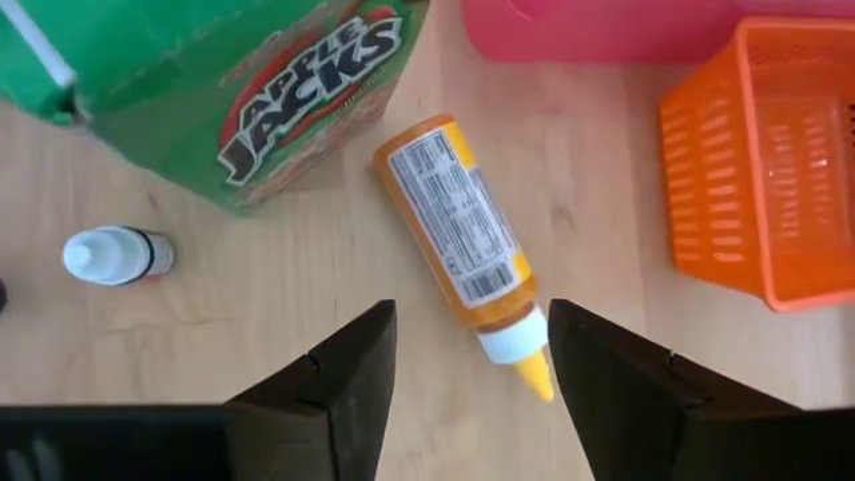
Operator: would 2.8 centimetres of forward travel leave the gripper short of the orange bottle seen at (425, 166)
Return a boolean.
Robot: true
Operator: Could you tell me the side and height adjustment to line the gripper up with the tiny white-capped red bottle seen at (114, 254)? Answer in a sentence.
Robot: Aiming the tool tip at the tiny white-capped red bottle seen at (114, 254) without moving forward requires 10.1 centimetres to the left and 1.0 centimetres up.
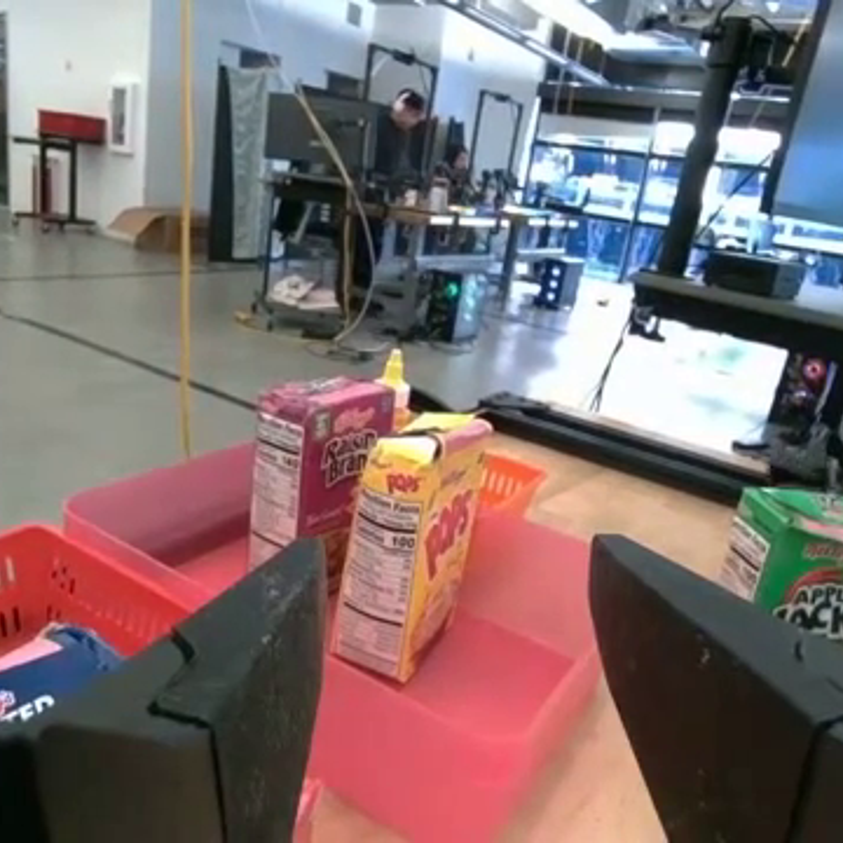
Operator: would 9 centimetres of forward travel leave the gripper short of the yellow carton seen at (420, 478)
Return a boolean.
Robot: true
